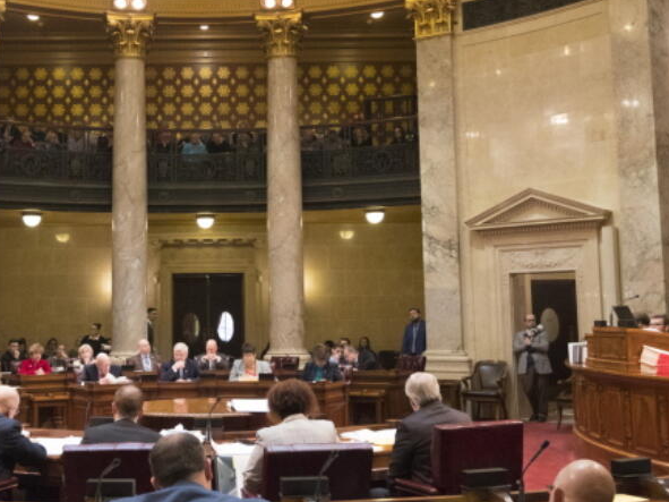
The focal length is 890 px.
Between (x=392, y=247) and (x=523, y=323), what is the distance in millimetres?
5363

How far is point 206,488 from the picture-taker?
3.14 metres

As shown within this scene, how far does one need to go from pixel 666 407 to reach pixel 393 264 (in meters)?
10.8

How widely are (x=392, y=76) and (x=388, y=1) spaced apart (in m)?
3.81

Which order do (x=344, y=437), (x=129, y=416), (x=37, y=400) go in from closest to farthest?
(x=129, y=416) → (x=344, y=437) → (x=37, y=400)

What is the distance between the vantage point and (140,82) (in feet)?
51.7

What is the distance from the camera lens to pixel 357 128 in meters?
17.6

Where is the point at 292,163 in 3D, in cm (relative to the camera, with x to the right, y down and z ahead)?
(-76, -156, 1598)

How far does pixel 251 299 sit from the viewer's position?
19.5 m

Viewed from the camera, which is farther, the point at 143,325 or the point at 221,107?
the point at 221,107

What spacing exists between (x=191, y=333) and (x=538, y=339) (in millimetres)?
8028

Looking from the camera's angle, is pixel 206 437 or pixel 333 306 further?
pixel 333 306

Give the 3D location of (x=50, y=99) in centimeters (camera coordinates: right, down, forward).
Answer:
(-607, -325, 1846)

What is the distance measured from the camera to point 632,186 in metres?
13.5

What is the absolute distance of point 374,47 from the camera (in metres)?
19.4

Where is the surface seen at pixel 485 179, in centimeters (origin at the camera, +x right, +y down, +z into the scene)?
(245, -119, 1526)

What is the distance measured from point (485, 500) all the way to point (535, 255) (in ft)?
35.1

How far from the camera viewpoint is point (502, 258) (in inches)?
596

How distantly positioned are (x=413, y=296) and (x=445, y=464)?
47.8 feet

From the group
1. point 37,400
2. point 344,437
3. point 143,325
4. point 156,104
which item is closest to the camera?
point 344,437

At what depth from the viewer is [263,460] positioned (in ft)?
15.7

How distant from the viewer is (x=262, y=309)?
19456mm

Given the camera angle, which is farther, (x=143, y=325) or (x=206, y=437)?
(x=143, y=325)
